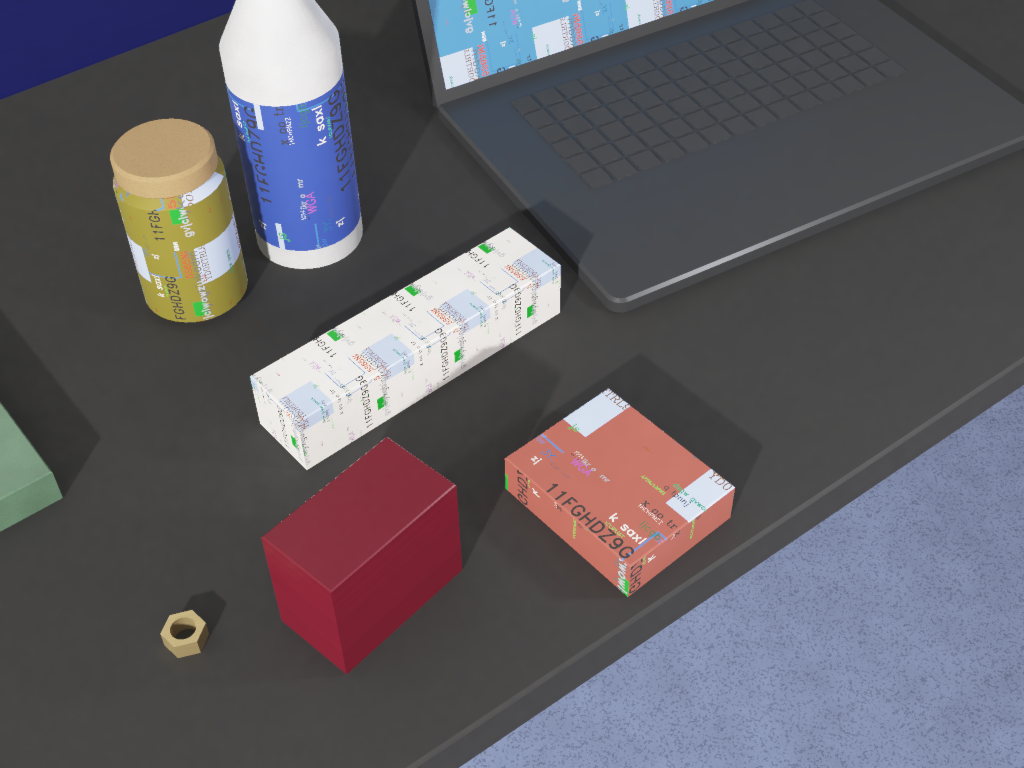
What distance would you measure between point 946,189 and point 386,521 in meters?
0.480

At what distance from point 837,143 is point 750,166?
0.216 ft

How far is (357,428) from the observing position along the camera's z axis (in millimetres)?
770

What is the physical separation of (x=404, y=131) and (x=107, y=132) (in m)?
0.210

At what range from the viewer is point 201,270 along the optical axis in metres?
0.808

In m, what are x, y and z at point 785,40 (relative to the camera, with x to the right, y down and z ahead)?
(0.201, -0.253, 1.019)

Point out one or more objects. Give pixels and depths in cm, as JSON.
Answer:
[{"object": "box", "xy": [618, 490], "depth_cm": 71.3}, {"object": "nut", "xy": [179, 625], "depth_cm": 68.7}]

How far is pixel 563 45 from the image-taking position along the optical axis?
998mm

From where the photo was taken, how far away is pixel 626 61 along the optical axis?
1.004m

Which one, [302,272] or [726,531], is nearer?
[726,531]

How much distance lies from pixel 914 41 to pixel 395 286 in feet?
1.450

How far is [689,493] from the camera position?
2.334ft

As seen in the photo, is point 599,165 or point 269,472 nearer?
point 269,472

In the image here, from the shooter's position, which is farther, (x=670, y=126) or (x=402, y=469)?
(x=670, y=126)

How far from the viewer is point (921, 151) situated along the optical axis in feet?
3.040

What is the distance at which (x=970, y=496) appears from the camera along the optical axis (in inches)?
73.93

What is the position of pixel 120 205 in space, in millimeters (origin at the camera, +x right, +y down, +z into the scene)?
(-222, -101, 785)

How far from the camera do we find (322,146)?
2.668 ft
